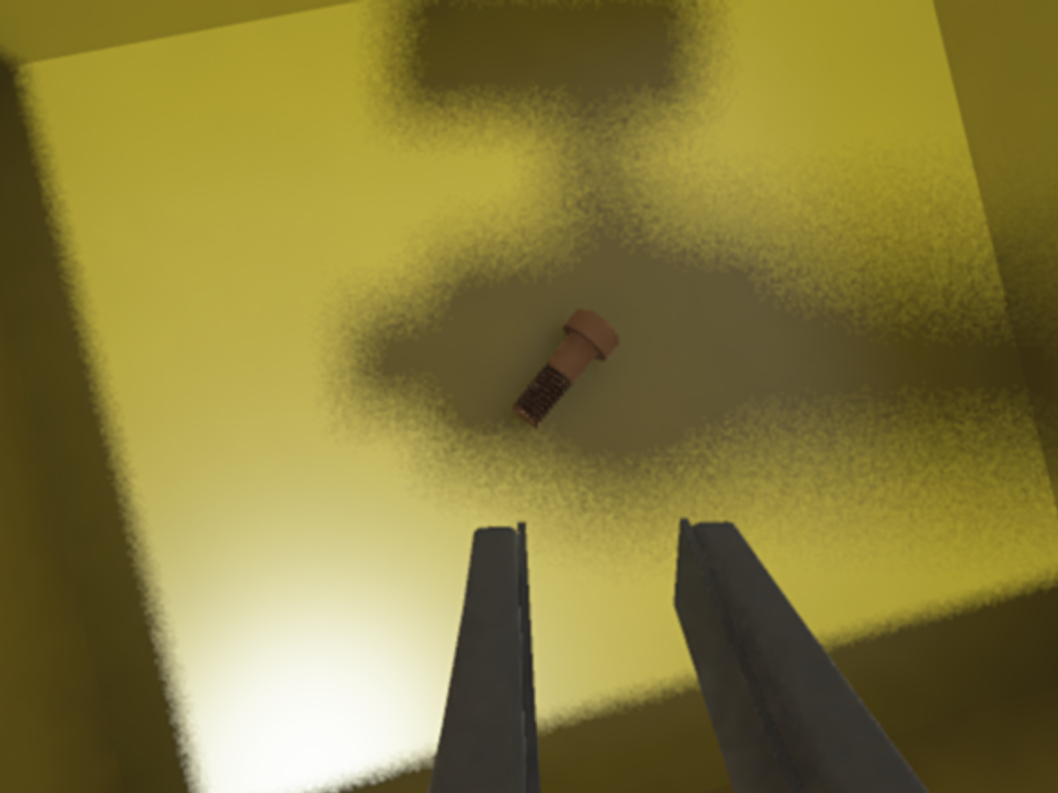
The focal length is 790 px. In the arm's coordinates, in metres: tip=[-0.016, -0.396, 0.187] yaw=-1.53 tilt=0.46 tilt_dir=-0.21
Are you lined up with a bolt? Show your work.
Bolt: pixel (567, 364)
Where the gripper would land: (509, 508)
Error right in the image ≈ 0.012 m
Error up in the image ≈ 0.032 m
Image right, in the arm's axes = (cos(yaw), sin(yaw)) = (cos(-1.53), sin(-1.53)) = (0.041, -0.999)
Image up, in the arm's axes = (-sin(yaw), cos(yaw)) = (0.999, 0.041)
Move = error right * image right + error up * image up = 0.012 * (0.041, -0.999) + 0.032 * (0.999, 0.041) = (0.032, -0.011) m
Target = tip + move = (-0.016, -0.396) + (0.032, -0.011) = (0.016, -0.407) m
Length of the move = sqrt(0.032^2 + (-0.011)^2) = 0.034 m
Lined up (within 0.02 m)? 0.034 >= 0.02, so no
